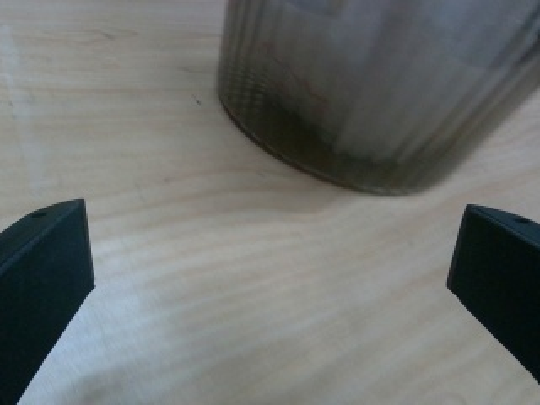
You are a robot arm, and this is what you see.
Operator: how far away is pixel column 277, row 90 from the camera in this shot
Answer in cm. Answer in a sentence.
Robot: The distance from the camera to pixel column 277, row 90 comes out to 18.4 cm.
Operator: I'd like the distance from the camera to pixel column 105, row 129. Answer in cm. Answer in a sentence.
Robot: The camera is separated from pixel column 105, row 129 by 17.9 cm.
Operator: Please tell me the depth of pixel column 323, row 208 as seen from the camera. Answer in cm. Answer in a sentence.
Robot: The depth at pixel column 323, row 208 is 18.6 cm.
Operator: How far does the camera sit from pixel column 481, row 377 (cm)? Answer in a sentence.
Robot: From the viewpoint of this photo, pixel column 481, row 377 is 14.8 cm away.
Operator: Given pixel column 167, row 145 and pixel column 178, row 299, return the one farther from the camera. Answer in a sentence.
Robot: Between pixel column 167, row 145 and pixel column 178, row 299, the more distant from the lens is pixel column 167, row 145.
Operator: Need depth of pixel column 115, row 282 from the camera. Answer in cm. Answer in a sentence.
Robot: Pixel column 115, row 282 sits 12.7 cm from the camera.
